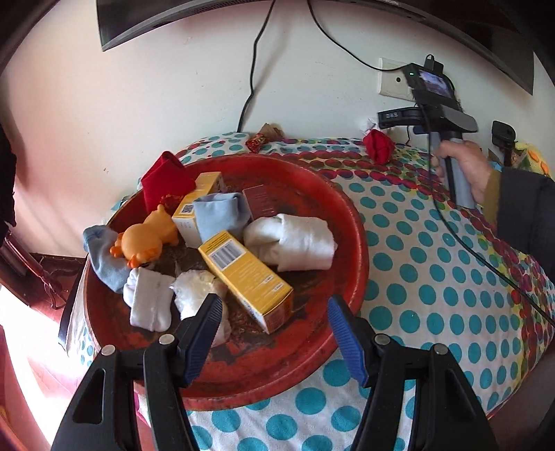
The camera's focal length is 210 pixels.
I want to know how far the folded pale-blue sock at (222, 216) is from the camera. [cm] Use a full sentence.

The folded pale-blue sock at (222, 216) is at a depth of 18.9cm.

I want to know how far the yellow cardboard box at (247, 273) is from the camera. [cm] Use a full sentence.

The yellow cardboard box at (247, 273) is at a depth of 15.8cm.

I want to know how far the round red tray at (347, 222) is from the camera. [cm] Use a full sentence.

The round red tray at (347, 222) is at a depth of 21.6cm.

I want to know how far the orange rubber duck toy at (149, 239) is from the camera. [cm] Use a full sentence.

The orange rubber duck toy at (149, 239) is at a depth of 19.5cm.

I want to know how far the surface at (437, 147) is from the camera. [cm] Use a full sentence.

The surface at (437, 147) is at a depth of 21.5cm.

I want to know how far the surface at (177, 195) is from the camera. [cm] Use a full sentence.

The surface at (177, 195) is at a depth of 22.5cm.

